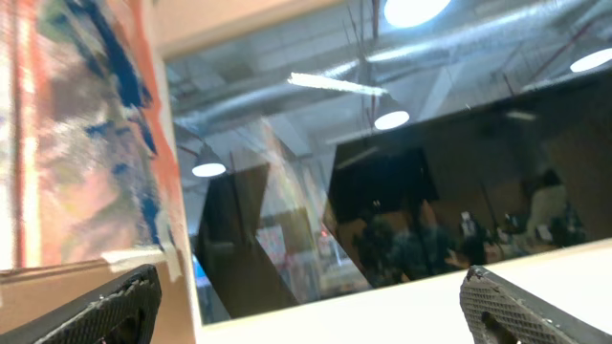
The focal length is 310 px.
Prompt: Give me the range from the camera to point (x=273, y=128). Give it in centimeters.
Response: 94.9

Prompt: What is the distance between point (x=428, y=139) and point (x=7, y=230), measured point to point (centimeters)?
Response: 92.1

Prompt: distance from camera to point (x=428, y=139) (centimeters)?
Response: 87.4

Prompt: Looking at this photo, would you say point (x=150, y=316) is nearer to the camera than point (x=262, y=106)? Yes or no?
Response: Yes.

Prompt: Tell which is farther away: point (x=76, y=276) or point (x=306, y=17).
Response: point (x=306, y=17)

